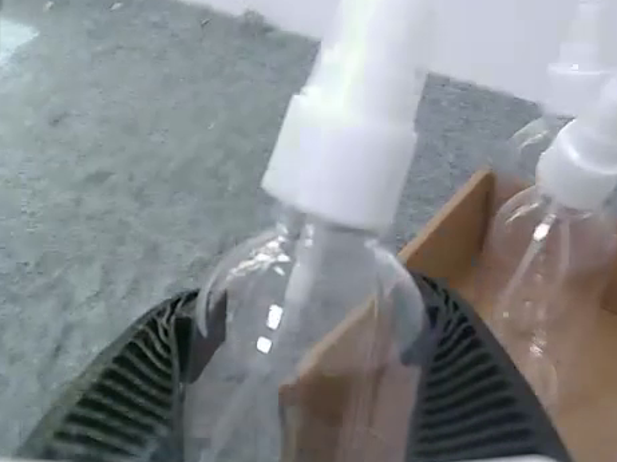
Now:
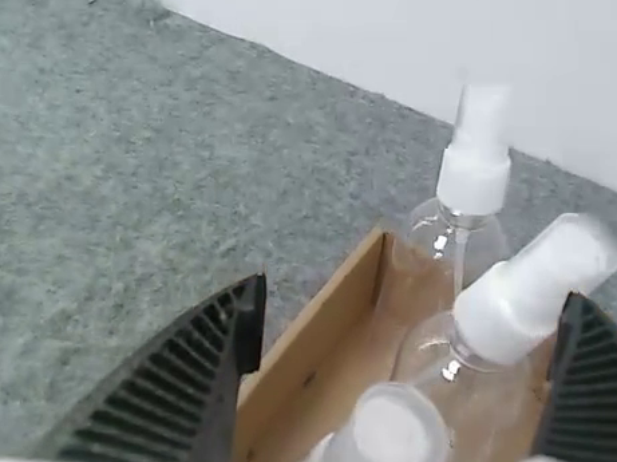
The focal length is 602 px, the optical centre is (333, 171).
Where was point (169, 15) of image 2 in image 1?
[271, 29]
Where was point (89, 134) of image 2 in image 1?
[210, 125]
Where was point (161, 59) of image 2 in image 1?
[267, 64]
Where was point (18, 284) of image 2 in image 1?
[160, 240]
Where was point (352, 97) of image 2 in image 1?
[444, 86]
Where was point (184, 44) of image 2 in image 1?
[286, 51]
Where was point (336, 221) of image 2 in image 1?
[438, 185]
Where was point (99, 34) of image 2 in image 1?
[213, 47]
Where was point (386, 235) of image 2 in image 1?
[490, 174]
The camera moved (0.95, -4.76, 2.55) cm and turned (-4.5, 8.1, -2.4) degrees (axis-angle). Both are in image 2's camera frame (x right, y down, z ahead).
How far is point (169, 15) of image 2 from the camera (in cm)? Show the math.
Match in image 1: (271, 29)
Lens distortion: small
Corrected for the turn = (271, 29) rotated by (4.5, -8.1, 2.4) degrees = (188, -31)
Shift in y = -31 − 15 = -46 px
Pixels from centre = -31 − 171 = -202 px
Depth = (focal length × move down − pixels from centre × move ahead) ÷ shift = (602 × (-4.76) − (-202) × 2.55) ÷ (-46) = (-2865.52 − (-515.1)) ÷ (-46) = -2350.42 ÷ (-46) = 51.1 cm
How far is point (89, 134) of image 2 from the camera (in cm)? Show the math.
Match in image 1: (210, 125)
Lens distortion: small
Corrected for the turn = (210, 125) rotated by (4.5, -8.1, 2.4) degrees = (120, 67)
Shift in y = 67 − 134 = -67 px
Pixels from centre = 67 − 171 = -104 px
Depth = (focal length × move down − pixels from centre × move ahead) ÷ shift = (602 × (-4.76) − (-104) × 2.55) ÷ (-67) = (-2865.52 − (-265.2)) ÷ (-67) = -2600.32 ÷ (-67) = 38.8 cm
